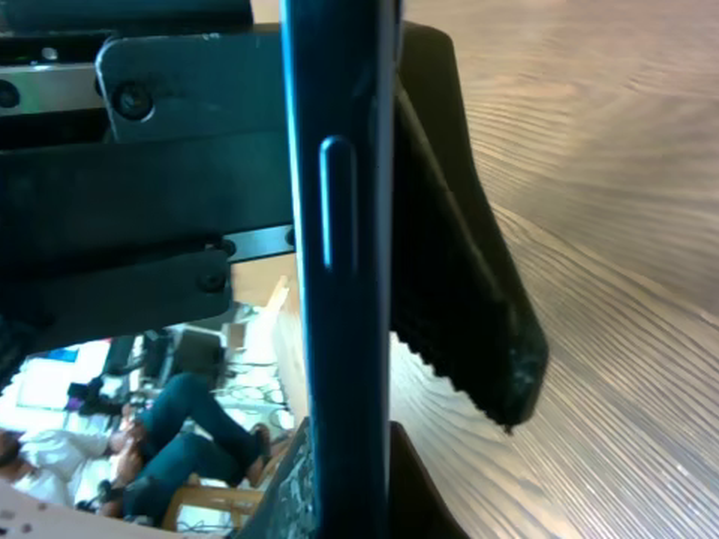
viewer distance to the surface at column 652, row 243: 31.7 cm
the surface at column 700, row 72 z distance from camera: 31.9 cm
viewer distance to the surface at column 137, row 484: 151.1 cm
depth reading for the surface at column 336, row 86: 5.2 cm
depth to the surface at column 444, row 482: 42.5 cm
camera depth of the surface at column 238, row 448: 184.3 cm
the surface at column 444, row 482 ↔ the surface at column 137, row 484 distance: 141.0 cm
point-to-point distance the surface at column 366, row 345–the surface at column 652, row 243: 32.2 cm
